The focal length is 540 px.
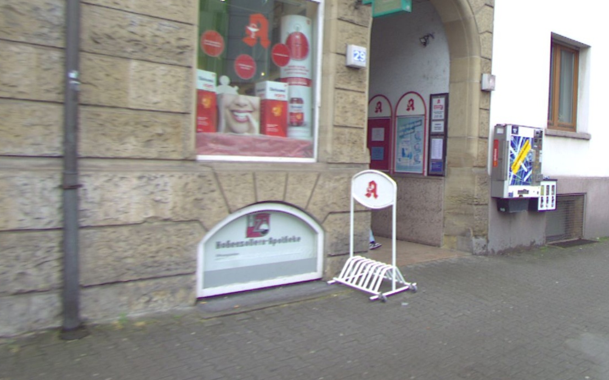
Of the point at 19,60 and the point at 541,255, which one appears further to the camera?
the point at 541,255

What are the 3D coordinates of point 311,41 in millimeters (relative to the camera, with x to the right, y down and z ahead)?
(97, -1641, 6241)

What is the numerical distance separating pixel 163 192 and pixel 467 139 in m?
4.54

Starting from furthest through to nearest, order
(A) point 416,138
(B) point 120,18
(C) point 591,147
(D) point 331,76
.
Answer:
1. (C) point 591,147
2. (A) point 416,138
3. (D) point 331,76
4. (B) point 120,18

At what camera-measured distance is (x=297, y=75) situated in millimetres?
6125

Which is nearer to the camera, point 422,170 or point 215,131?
point 215,131

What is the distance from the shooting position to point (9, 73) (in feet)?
13.8

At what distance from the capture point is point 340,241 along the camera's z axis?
611 centimetres

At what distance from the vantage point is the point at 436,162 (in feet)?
26.5

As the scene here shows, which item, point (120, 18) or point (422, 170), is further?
point (422, 170)

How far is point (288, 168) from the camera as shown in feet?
18.6

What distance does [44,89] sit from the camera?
4355 millimetres

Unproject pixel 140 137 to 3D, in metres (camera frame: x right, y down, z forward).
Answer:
(-1.37, -0.43, 4.80)

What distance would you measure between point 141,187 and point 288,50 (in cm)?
232

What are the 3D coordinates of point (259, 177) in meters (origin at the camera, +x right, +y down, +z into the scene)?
(-0.42, -0.12, 5.42)

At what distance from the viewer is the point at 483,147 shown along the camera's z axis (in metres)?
7.58

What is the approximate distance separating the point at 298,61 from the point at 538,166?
13.5 ft

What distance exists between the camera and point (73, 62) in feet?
14.0

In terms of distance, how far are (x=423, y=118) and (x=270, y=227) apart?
3.64 m

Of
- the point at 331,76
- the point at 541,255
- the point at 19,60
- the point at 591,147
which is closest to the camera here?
the point at 19,60

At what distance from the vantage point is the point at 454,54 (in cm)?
775

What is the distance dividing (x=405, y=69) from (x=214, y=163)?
452 cm

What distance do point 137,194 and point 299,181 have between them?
1653mm
